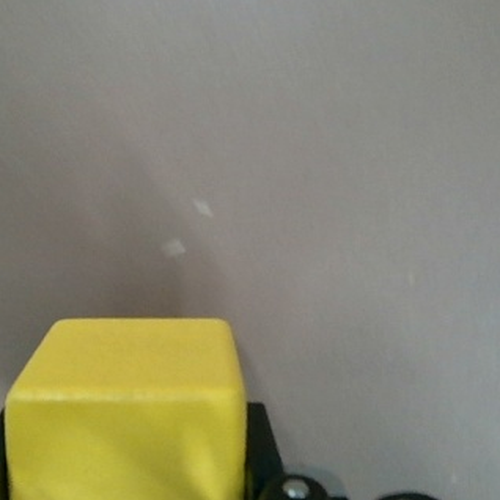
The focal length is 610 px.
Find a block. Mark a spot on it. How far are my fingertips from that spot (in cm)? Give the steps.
Where the fingertips would meet: pixel (139, 436), depth ~ 16.4 cm
Block: pixel (125, 409), depth ~ 12.3 cm
Forward = object depth - fingertip depth = 12.3 - 16.4 = -4.1 cm
Right of the fingertips ~ 0.0 cm
Down from the fingertips ~ -2.0 cm
Straight-line distance = sqrt(forward**2 + right**2 + down**2) = sqrt((-4.1)**2 + 0.0**2 + (-2.0)**2) = 4.6 cm
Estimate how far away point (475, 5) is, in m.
0.18
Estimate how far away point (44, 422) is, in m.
0.12
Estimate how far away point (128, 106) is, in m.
0.19
